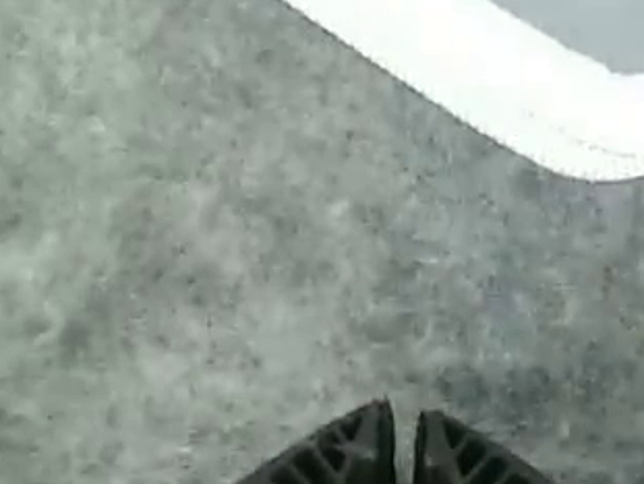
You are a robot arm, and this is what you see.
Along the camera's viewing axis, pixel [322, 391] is 139 mm out.
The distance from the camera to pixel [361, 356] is 139 mm.
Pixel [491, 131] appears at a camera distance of 140 mm.
